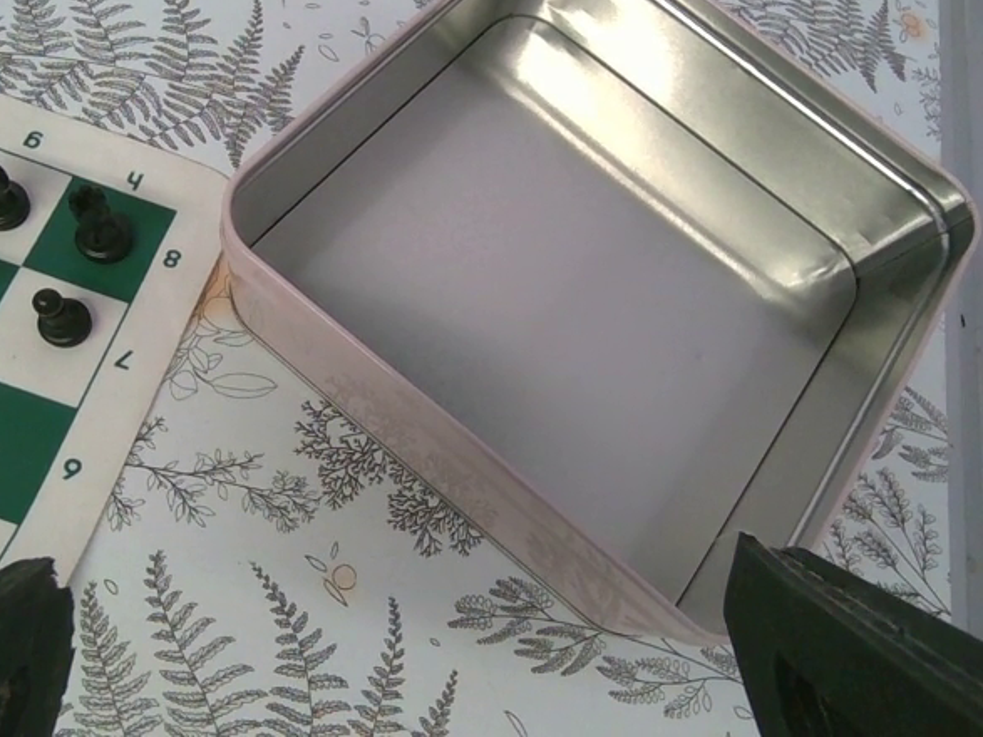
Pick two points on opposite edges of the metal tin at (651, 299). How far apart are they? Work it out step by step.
Real size ~ 18.6 cm
Edges: (369, 57), (854, 472)
Size in pixels = sqrt((854 - 369)**2 + (472 - 57)**2) = 638 px
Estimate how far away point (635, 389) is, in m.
0.25
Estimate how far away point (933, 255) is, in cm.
24.4
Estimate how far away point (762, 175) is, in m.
0.28
